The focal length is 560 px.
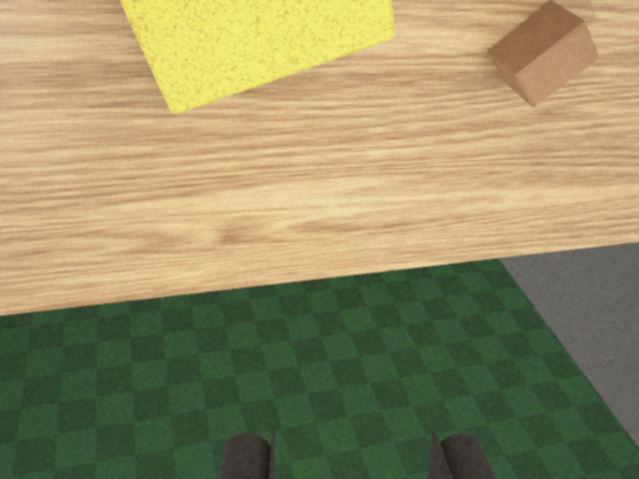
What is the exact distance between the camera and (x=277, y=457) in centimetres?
65.0

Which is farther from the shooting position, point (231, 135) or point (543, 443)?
point (543, 443)

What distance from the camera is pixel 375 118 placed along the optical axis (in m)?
0.314

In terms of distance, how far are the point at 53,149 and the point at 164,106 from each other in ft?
0.193

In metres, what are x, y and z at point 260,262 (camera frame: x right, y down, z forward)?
(-0.039, 0.015, 0.363)

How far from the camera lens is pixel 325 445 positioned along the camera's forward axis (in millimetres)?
669

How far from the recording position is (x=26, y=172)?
276mm

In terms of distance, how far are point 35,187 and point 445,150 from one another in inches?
9.12

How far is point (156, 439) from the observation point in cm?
64.7

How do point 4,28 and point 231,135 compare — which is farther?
point 231,135

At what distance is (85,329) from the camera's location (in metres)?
0.752

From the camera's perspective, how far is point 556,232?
0.426 m

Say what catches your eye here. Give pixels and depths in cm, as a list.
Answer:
- block (544, 53): 27.9 cm

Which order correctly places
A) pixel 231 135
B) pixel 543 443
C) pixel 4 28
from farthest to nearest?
pixel 543 443 > pixel 231 135 > pixel 4 28

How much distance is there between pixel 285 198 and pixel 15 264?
15.8 cm

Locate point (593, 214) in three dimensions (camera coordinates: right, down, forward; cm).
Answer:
(20.2, -1.9, 42.4)

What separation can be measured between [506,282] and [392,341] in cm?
24.5

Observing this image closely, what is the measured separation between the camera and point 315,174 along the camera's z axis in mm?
328
